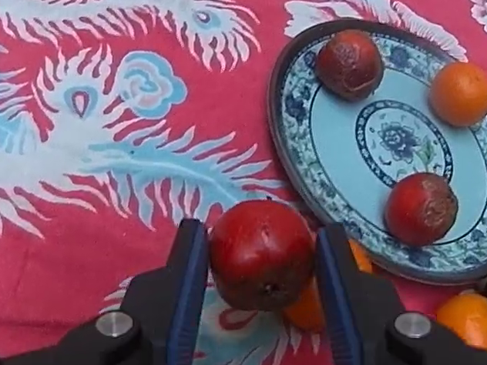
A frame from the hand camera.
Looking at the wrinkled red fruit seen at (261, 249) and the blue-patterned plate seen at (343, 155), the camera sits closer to the wrinkled red fruit.
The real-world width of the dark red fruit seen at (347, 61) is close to 0.030 metres.
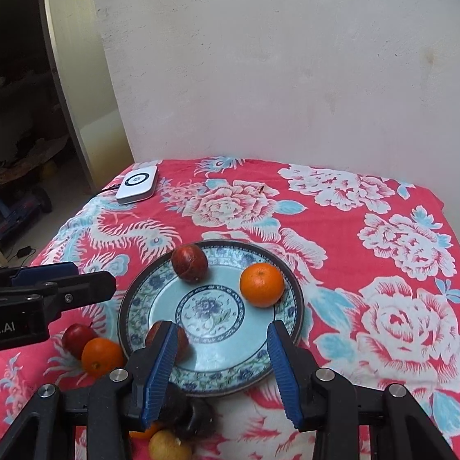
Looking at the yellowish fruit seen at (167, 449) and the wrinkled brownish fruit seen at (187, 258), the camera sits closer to the yellowish fruit.
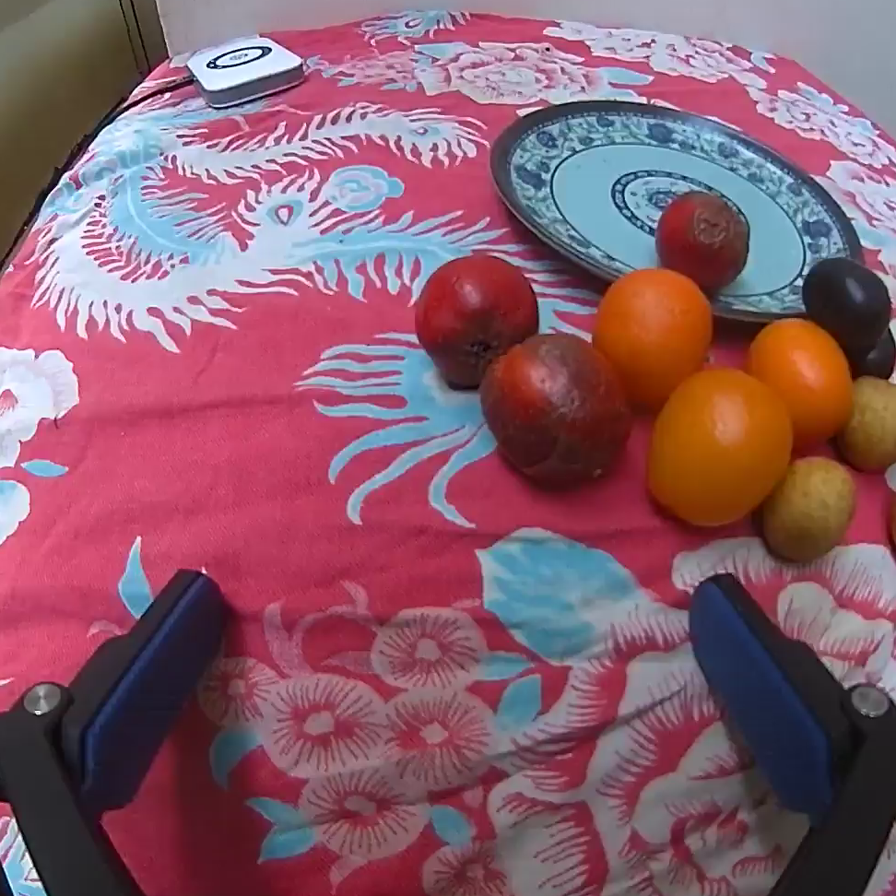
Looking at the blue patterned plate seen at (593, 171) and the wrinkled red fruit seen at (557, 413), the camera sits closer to the wrinkled red fruit.
